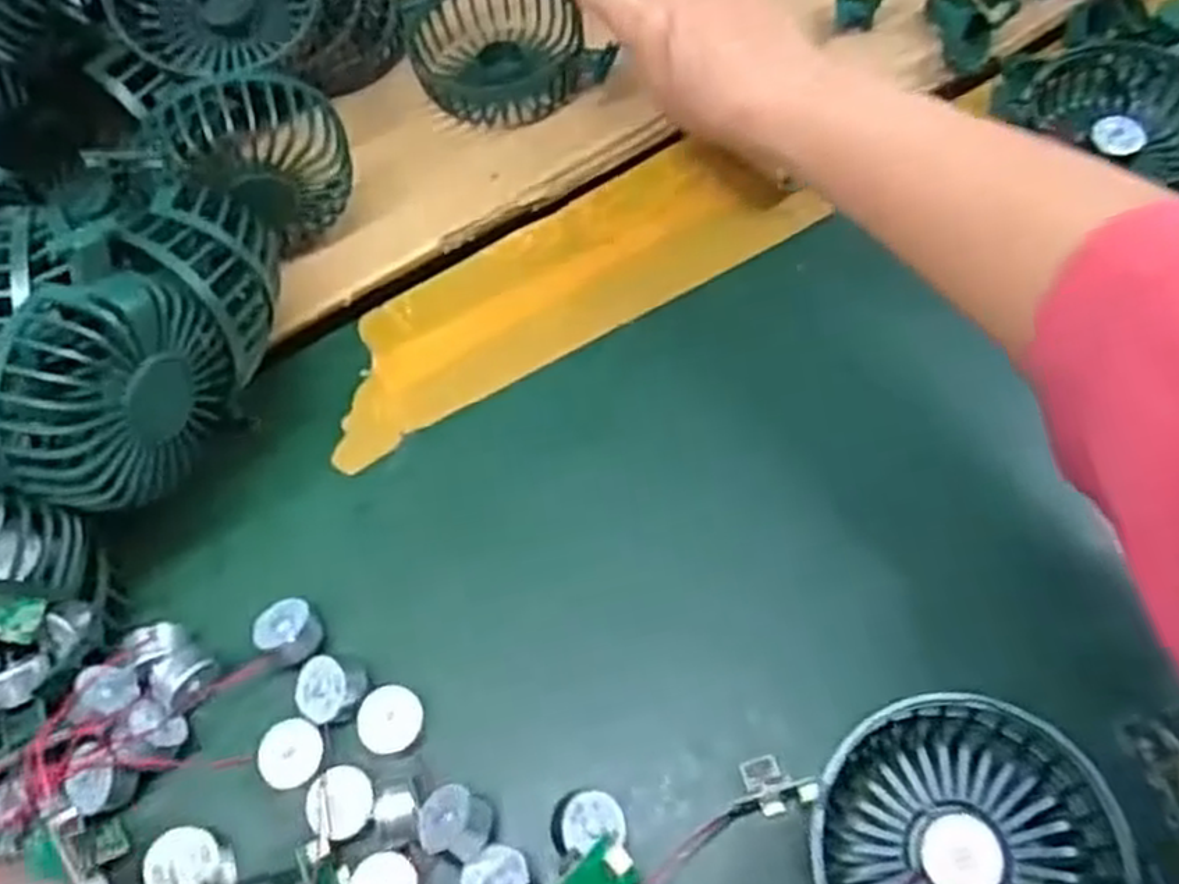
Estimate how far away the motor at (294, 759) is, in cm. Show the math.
Edge pixels: (290, 718), (290, 791)
Physical size: about 2.6 cm
Apparent size = 791 - 718 = 73 px
Focal length: about 990 px
Distance from the camera = focal length * physical size / apparent size = 990 * 2.6 / 73 = 35.3 cm
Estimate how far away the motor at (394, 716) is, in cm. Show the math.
Edge pixels: (390, 684), (390, 757)
Physical size: about 2.7 cm
Apparent size = 757 - 684 = 73 px
Distance from the camera = focal length * physical size / apparent size = 990 * 2.7 / 73 = 36.6 cm
